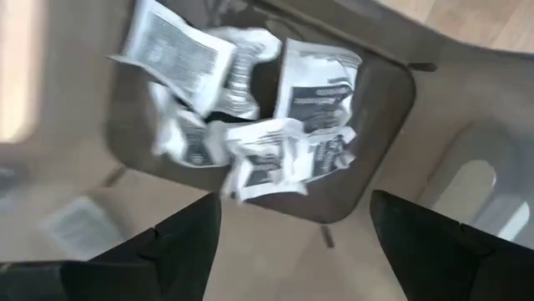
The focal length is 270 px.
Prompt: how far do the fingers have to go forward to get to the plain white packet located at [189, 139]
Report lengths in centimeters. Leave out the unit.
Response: 4.6

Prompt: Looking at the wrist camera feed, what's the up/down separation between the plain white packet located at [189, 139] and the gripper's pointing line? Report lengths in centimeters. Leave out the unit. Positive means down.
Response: -1.2

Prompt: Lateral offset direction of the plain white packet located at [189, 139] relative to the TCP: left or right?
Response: left

